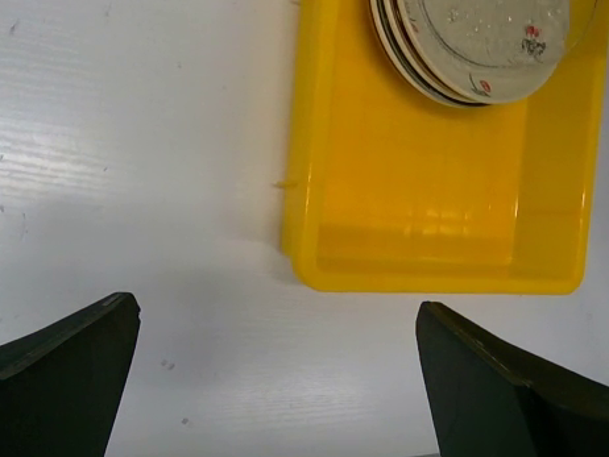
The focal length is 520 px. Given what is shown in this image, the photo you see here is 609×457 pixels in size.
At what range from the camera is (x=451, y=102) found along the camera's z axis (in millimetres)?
370

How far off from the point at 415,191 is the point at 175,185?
184 mm

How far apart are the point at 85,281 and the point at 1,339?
2.11 inches

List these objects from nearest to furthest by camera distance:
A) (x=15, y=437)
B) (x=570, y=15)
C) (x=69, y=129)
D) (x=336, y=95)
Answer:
(x=15, y=437)
(x=69, y=129)
(x=336, y=95)
(x=570, y=15)

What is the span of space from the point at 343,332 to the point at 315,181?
134 mm

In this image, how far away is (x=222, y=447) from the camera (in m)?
0.341

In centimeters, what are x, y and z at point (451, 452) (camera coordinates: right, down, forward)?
(3.3, 5.0, 11.4)

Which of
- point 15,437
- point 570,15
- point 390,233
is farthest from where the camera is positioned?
point 570,15

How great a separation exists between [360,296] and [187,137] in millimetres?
169

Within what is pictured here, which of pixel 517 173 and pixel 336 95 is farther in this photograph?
pixel 517 173

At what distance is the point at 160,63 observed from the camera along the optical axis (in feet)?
1.025

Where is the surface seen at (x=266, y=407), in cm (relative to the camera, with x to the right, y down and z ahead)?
(-2.6, 12.5, 35.5)

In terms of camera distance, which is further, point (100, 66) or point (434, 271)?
point (434, 271)

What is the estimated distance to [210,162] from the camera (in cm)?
33.0

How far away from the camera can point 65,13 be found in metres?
0.288

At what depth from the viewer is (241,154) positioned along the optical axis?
33.9cm

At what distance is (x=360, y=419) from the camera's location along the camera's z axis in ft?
1.277

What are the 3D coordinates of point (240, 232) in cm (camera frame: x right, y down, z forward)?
(-4.2, 0.3, 34.1)

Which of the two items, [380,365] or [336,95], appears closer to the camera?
[336,95]

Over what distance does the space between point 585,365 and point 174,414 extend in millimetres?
402

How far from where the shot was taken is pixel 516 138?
0.444m

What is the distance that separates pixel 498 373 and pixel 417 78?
298 millimetres

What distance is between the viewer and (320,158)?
0.980 ft
